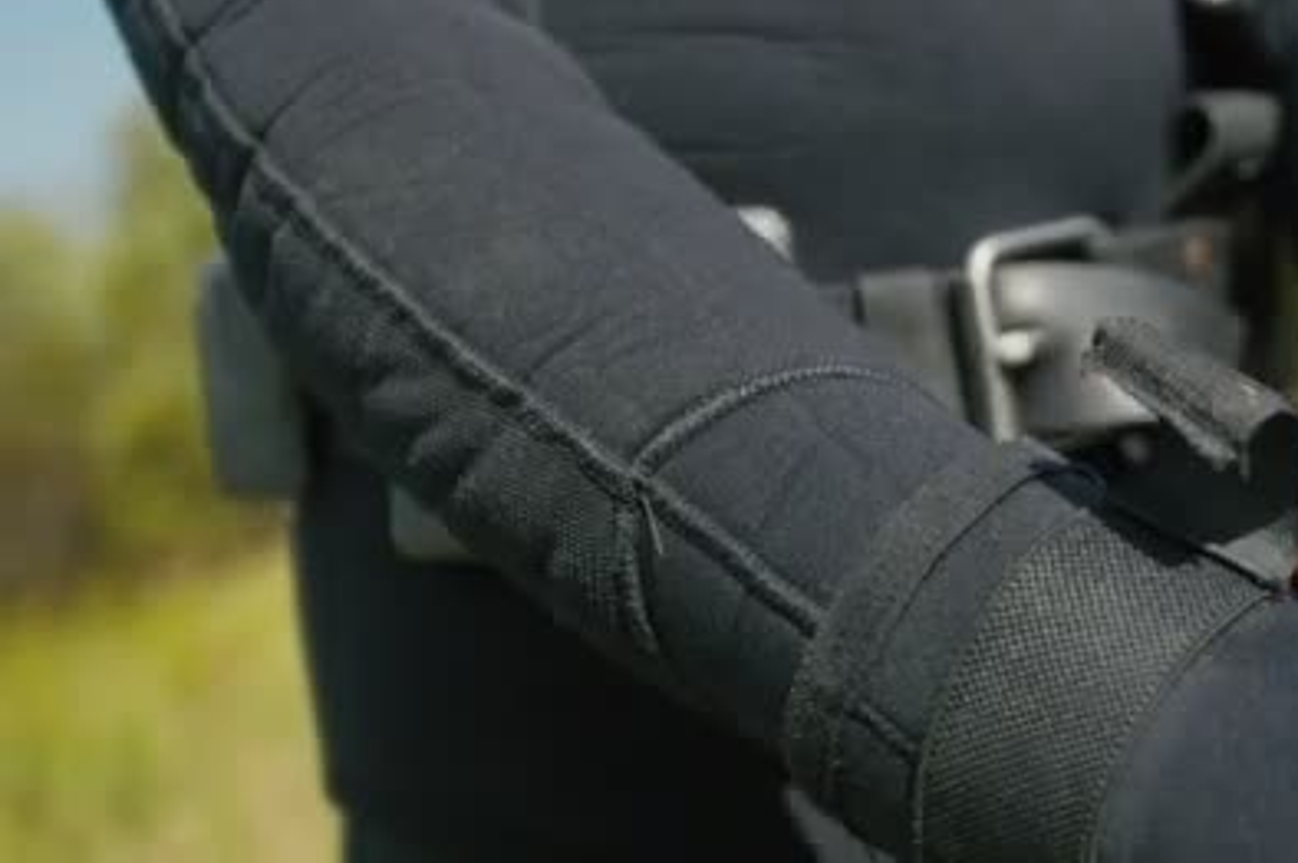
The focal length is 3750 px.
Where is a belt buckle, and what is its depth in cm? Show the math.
Pixel: (986, 317)
Edge pixels: (976, 426), (1042, 222)
Apparent span = √((1042 − 976)² + (426 − 222)²) = 214 px
Real span ≈ 6.5 cm
Distance = focal length × real span ÷ apparent span = 3750 × 6.5 ÷ 214 = 113.9 cm
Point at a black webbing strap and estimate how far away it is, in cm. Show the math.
Pixel: (887, 601)
Edge pixels: (785, 762), (996, 446)
Apparent span = √((996 − 785)² + (762 − 446)²) = 380 px
Real span ≈ 9.0 cm
Distance = focal length × real span ÷ apparent span = 3750 × 9.0 ÷ 380 = 88.8 cm
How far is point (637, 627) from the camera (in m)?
0.921
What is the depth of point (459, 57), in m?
0.960
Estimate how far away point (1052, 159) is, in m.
1.174
